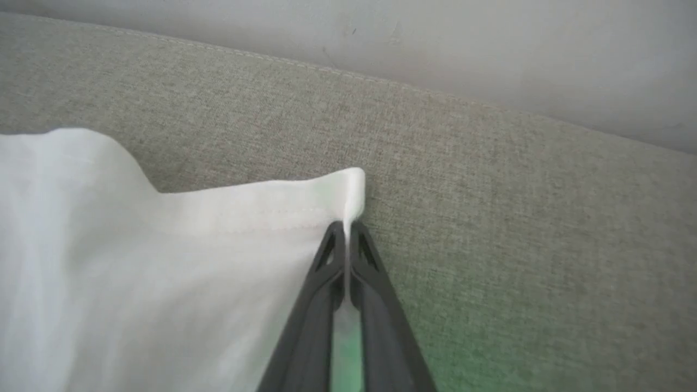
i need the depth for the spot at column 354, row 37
It's about 7.8 inches away.

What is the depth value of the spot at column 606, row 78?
Looks like 6.7 inches.

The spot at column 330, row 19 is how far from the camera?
The spot at column 330, row 19 sits about 7.4 inches away.

